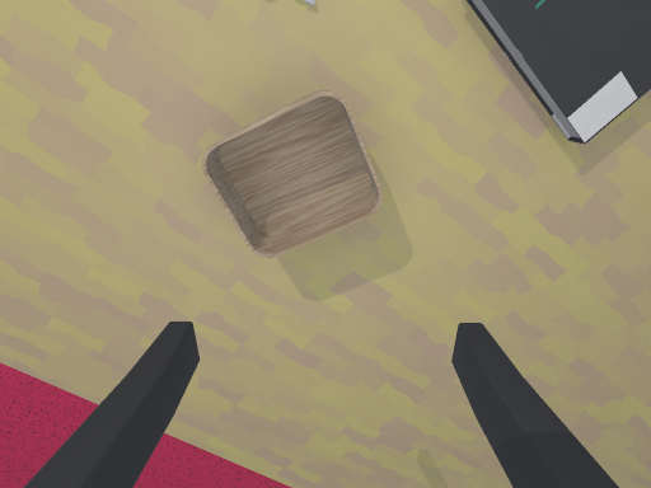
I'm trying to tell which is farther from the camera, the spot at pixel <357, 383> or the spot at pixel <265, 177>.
the spot at pixel <357, 383>

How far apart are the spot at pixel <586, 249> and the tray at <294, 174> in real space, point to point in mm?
around 240 mm

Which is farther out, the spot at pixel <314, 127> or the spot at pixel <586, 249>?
the spot at pixel <586, 249>

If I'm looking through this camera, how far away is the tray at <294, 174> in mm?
around 251 mm

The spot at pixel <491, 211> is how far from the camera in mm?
around 271 mm

